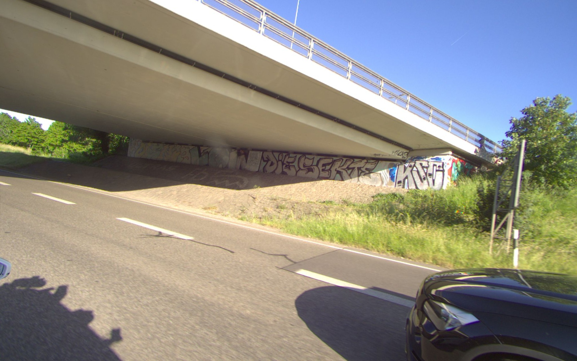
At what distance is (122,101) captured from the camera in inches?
641

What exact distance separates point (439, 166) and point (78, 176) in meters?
28.7

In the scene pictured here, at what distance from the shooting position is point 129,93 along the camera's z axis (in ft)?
47.6

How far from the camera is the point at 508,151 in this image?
17.4 m

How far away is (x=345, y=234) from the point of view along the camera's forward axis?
31.4 ft

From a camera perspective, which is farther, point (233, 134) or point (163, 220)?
point (233, 134)

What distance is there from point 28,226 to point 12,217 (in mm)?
1111

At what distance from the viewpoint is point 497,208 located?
28.2ft

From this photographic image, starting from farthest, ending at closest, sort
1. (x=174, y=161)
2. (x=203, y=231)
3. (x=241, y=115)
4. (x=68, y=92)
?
(x=174, y=161), (x=68, y=92), (x=241, y=115), (x=203, y=231)

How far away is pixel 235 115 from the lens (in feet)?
50.2

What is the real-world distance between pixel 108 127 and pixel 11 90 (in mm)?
9038

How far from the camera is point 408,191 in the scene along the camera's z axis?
60.3ft

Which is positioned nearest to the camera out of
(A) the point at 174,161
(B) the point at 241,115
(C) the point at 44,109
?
(B) the point at 241,115

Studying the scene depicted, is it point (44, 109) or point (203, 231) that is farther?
point (44, 109)

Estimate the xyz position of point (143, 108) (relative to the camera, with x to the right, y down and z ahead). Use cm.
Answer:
(-849, -448, 1723)

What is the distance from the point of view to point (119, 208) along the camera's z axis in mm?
10785

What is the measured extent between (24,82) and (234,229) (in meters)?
15.2

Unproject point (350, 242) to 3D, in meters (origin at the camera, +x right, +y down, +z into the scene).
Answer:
(1.90, 1.61, 9.27)

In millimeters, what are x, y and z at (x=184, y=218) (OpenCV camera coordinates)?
(-3750, 1016, 10537)

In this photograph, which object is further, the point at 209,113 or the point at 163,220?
the point at 209,113

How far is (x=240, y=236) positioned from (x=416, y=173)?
15.0 m

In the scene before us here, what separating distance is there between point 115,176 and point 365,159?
790 inches

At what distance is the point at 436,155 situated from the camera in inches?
748
